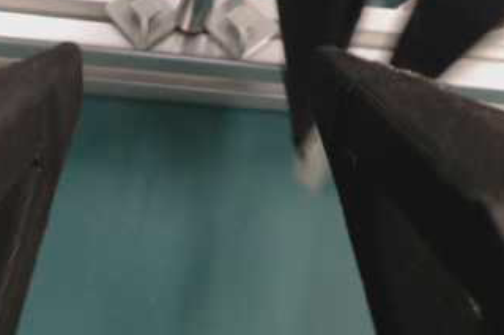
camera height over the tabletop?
30.2 centimeters
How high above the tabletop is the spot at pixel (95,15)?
2.1 centimeters
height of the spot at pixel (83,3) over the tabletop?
2.6 centimeters
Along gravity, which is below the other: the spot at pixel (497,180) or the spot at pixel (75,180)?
The spot at pixel (75,180)
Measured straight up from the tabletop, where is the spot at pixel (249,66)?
2.6 centimeters
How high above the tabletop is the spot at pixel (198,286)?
0.0 centimeters
